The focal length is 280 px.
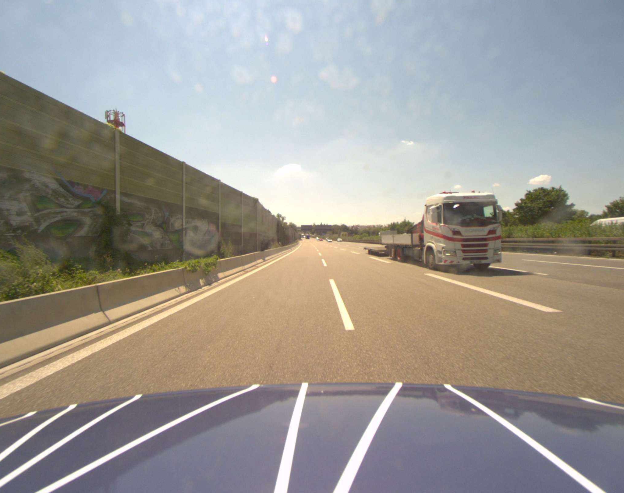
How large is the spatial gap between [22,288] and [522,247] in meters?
27.7

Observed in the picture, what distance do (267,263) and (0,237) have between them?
16.0 metres

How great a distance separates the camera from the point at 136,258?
32.6ft

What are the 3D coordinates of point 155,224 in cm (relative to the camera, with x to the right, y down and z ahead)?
(-629, -88, 1094)

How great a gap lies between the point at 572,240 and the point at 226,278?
2150 cm

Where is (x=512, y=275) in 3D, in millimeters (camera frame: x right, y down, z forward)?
(7891, 1158, 11217)

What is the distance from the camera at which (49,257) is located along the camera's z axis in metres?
6.86

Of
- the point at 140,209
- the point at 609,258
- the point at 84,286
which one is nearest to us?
the point at 84,286

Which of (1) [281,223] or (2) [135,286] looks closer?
(2) [135,286]

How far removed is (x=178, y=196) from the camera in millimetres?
12456

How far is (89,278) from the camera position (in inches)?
256

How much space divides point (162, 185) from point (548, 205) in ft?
200

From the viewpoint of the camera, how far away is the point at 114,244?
8.74m

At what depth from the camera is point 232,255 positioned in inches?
700

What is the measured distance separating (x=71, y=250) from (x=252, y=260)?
11.3 meters

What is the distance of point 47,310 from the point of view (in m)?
4.38

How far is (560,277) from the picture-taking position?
10.3m

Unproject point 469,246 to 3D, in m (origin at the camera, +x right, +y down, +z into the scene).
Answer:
(7.69, -0.01, 13.80)

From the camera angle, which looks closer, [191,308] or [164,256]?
[191,308]

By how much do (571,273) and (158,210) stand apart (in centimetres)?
1671

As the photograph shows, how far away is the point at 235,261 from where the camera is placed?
47.9 ft

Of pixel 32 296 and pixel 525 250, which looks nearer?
pixel 32 296

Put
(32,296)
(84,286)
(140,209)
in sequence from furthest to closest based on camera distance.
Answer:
(140,209)
(84,286)
(32,296)
